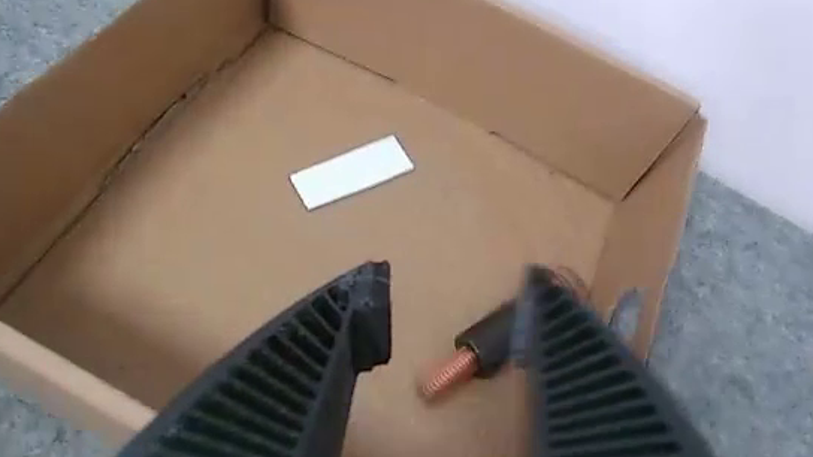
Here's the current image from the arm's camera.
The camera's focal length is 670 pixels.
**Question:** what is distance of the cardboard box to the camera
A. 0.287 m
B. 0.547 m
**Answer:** A.

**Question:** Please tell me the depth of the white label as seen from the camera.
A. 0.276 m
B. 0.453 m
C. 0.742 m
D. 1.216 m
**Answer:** A.

